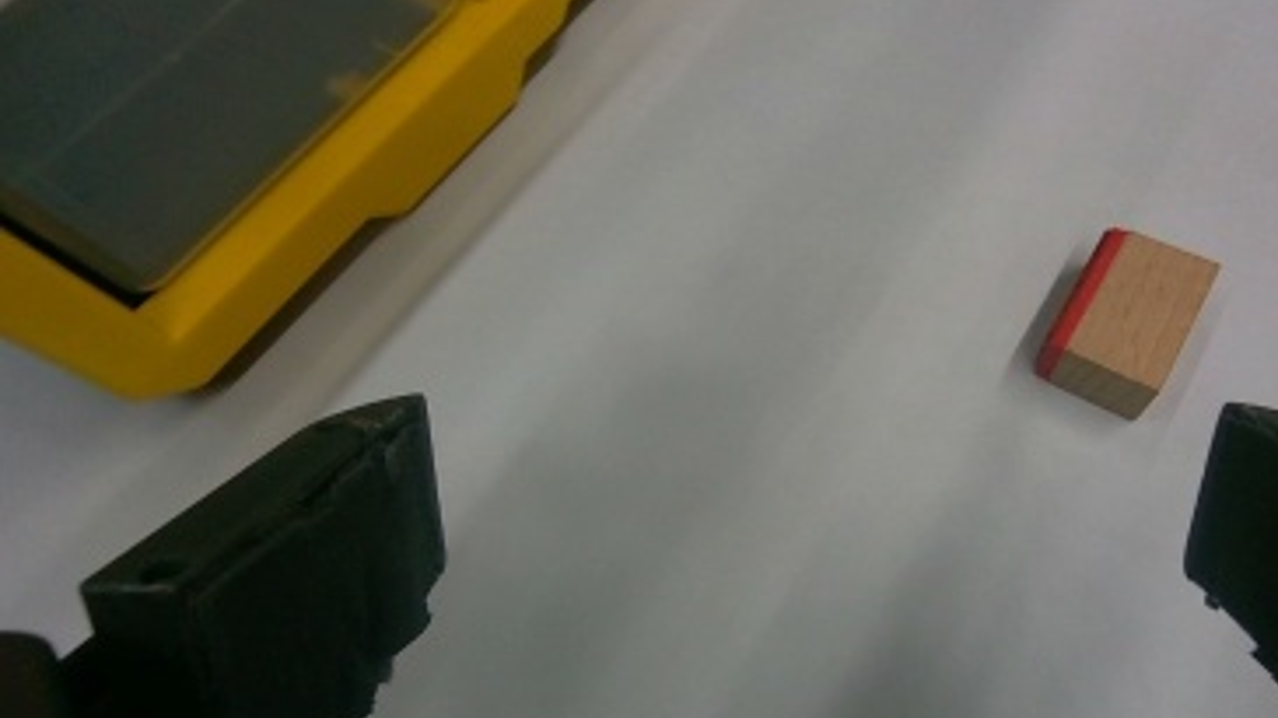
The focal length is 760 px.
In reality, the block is 24 millimetres wide.
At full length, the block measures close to 38 millimetres.
